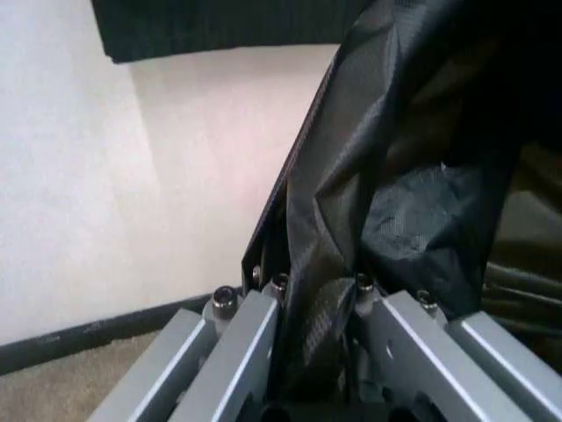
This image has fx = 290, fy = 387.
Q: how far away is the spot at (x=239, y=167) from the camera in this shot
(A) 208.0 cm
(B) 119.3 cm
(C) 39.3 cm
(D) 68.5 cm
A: C
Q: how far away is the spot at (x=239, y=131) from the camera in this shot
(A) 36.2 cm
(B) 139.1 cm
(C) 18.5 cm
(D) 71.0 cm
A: A
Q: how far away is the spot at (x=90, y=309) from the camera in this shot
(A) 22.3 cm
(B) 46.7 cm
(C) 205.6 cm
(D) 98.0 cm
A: B
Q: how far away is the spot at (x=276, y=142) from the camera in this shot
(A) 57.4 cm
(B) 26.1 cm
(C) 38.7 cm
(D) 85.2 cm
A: C
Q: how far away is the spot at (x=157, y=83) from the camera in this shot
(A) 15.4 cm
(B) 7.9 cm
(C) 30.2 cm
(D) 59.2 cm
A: C
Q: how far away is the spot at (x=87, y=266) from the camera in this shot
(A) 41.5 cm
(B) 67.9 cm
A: A
